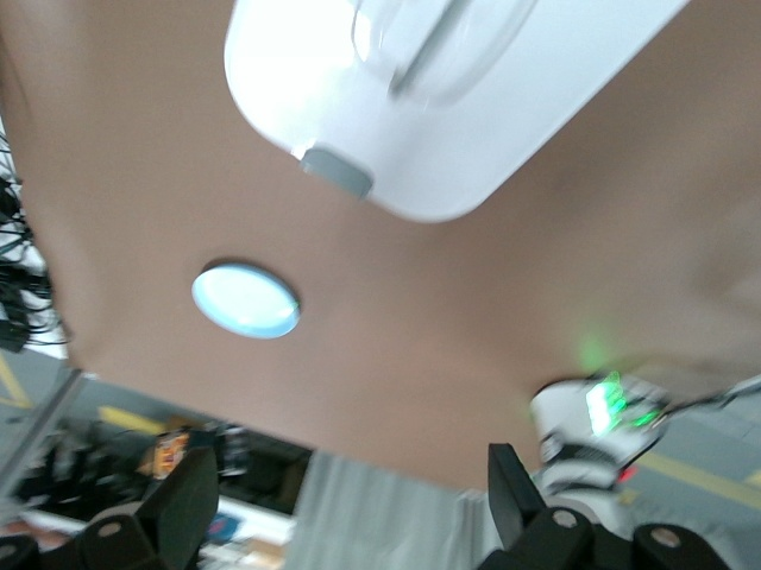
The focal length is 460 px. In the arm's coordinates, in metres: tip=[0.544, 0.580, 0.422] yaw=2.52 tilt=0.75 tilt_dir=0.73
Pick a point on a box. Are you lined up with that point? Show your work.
Box: at (427, 130)
Where the gripper would land if lowered straight down: (436, 99)
Gap right in the picture ≈ -0.005 m
Gap up in the picture ≈ -0.027 m
Picture right, in the arm's axes = (cos(yaw), sin(yaw)) = (cos(2.52), sin(2.52)) = (-0.813, 0.582)
Picture up, in the arm's axes = (-sin(yaw), cos(yaw)) = (-0.582, -0.813)
Move = gap right · picture right + gap up · picture up = -0.005 · (-0.813, 0.582) + (-0.027) · (-0.582, -0.813) = (0.020, 0.019) m
Target = tip + move = (0.544, 0.580) + (0.020, 0.019) = (0.564, 0.599) m
Length of the move = √(0.020² + 0.019²) = 0.028 m
Lined up (within 0.02 m)? 0.028 ≥ 0.02, so no
